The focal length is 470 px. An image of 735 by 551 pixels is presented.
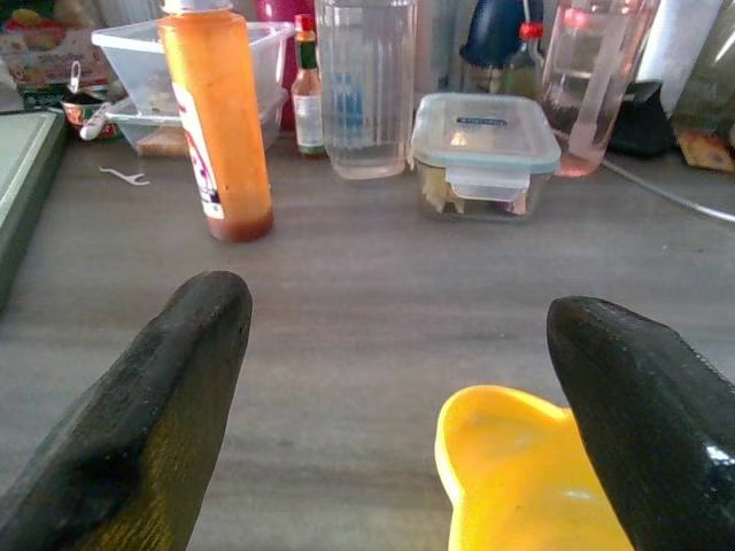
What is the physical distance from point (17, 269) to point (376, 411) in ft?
0.907

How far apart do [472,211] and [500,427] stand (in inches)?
8.95

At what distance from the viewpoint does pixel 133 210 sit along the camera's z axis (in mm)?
390

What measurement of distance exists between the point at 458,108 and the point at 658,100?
0.212 metres

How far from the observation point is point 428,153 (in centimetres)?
33.9

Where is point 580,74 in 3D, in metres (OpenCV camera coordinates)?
(0.182, -0.171, 0.391)

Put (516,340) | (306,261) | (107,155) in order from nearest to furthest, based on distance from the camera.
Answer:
(516,340), (306,261), (107,155)

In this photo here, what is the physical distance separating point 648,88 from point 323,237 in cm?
35.1

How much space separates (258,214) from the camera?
0.344m

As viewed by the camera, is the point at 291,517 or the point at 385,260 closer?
the point at 291,517

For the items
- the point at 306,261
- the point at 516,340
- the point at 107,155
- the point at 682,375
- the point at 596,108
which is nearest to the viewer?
the point at 682,375

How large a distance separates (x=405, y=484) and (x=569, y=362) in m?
0.135

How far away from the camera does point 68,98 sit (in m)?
0.493

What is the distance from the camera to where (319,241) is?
0.352 meters

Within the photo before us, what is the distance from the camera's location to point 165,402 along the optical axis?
2.40 inches

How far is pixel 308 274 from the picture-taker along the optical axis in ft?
1.051

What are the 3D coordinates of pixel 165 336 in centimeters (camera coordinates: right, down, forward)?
(-3.1, 0.9, 7.1)

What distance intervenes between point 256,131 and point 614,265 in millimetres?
267

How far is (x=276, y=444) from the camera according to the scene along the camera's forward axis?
0.218 m

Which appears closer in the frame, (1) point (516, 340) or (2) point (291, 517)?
(2) point (291, 517)

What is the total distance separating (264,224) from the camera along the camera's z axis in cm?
35.3

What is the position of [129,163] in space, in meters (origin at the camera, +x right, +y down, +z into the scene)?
(-0.235, -0.111, 0.462)

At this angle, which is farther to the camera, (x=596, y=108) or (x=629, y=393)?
(x=596, y=108)
